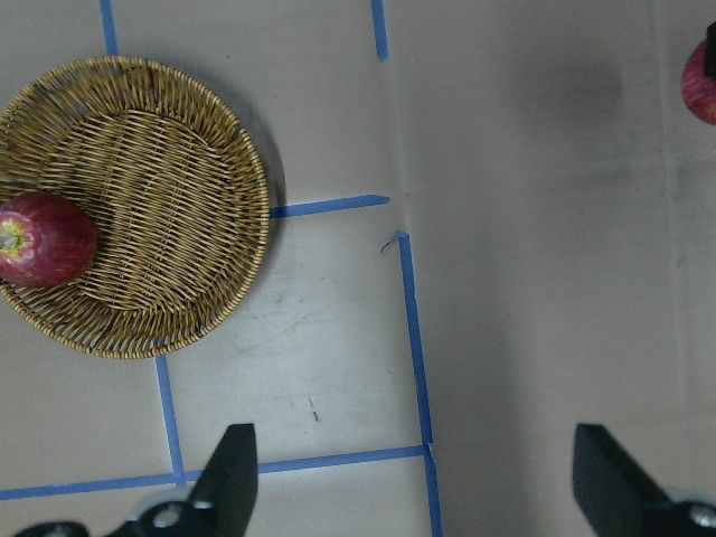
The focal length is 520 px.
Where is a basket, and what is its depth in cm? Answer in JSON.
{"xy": [120, 134], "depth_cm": 46.1}
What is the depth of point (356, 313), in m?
0.48
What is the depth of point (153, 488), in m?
0.50
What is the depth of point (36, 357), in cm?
49.0
